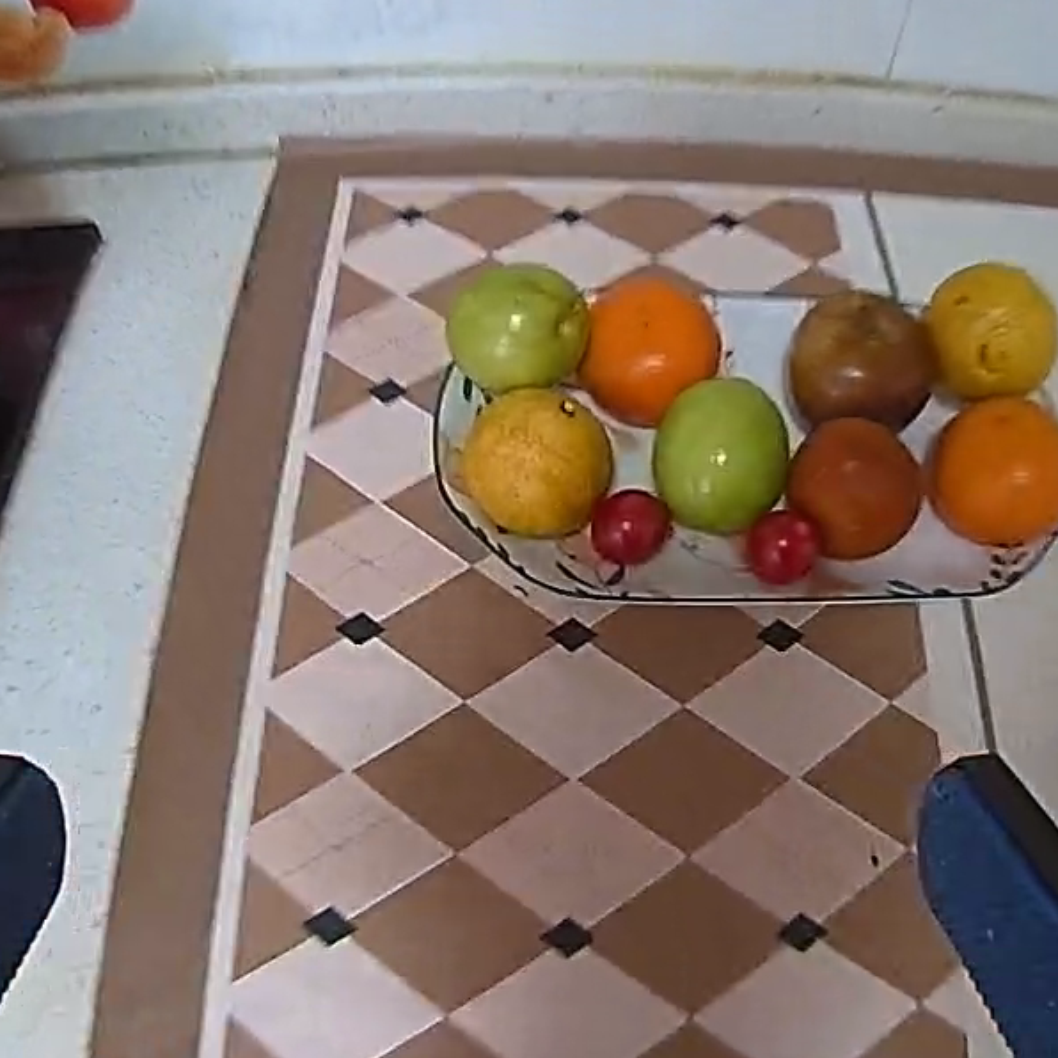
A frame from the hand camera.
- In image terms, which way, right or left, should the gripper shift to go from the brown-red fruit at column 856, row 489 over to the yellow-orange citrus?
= left
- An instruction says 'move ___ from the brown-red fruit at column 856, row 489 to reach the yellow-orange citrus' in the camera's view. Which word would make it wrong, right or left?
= right
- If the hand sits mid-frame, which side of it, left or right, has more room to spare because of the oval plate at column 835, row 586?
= left
